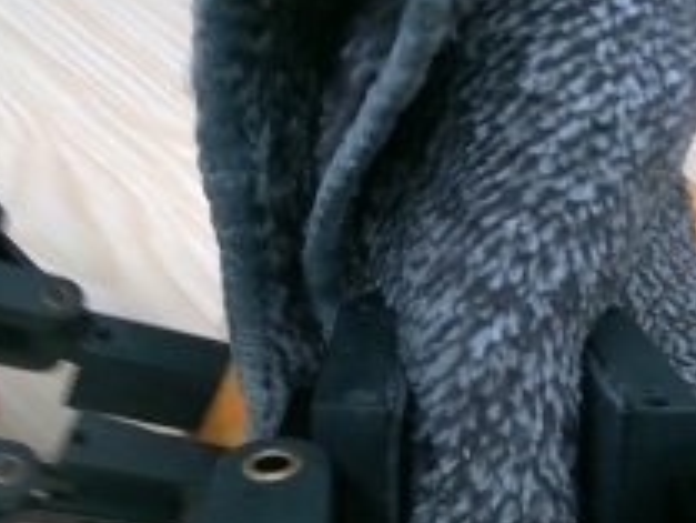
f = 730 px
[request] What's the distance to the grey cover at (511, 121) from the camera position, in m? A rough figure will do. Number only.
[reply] 0.08
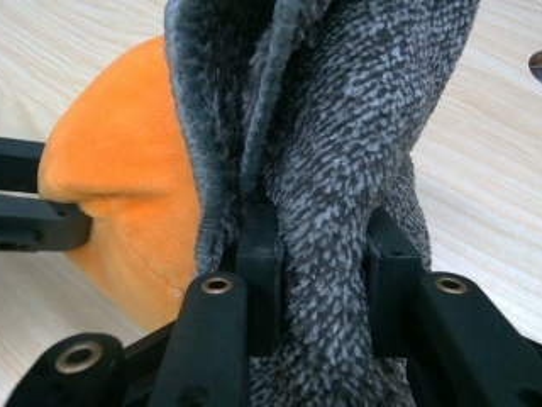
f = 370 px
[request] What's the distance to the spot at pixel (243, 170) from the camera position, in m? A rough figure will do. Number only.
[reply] 0.09
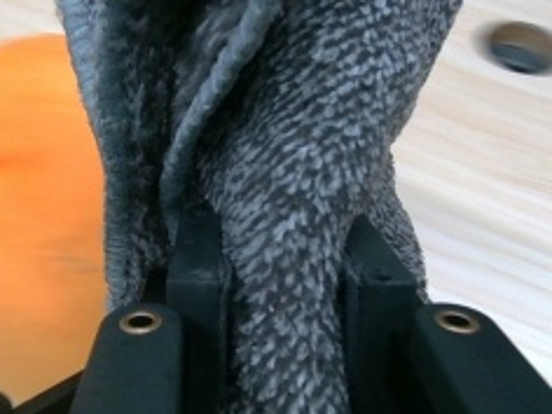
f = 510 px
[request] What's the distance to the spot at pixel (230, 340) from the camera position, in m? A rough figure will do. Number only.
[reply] 0.08
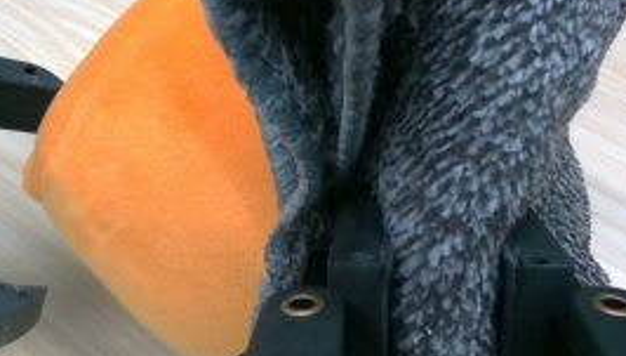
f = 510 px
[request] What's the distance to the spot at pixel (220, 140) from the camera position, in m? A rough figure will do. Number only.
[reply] 0.12
